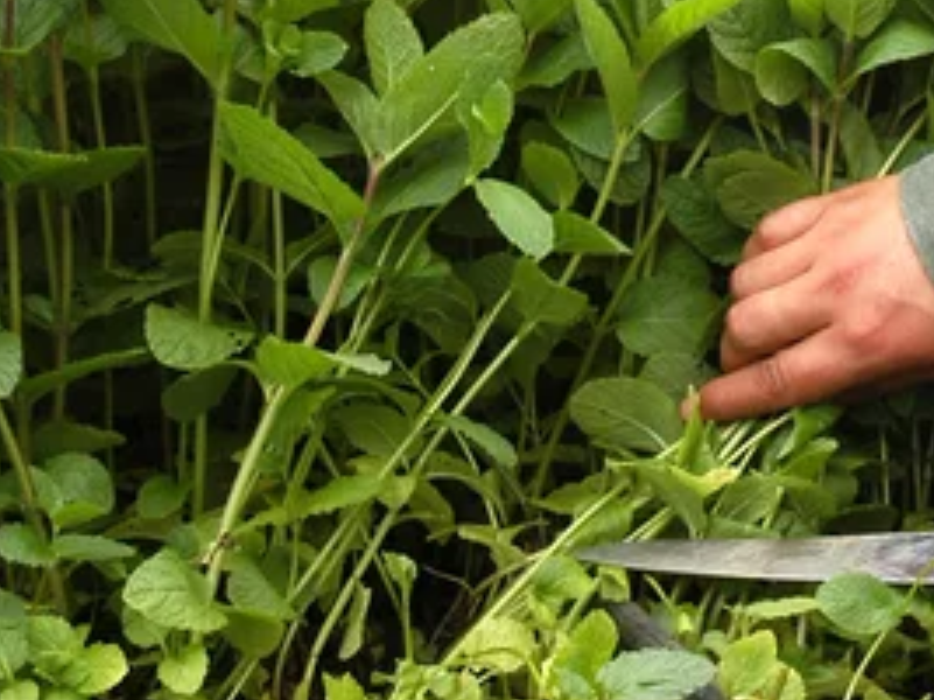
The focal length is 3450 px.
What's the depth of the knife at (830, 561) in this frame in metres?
1.26

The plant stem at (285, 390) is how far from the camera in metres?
1.24

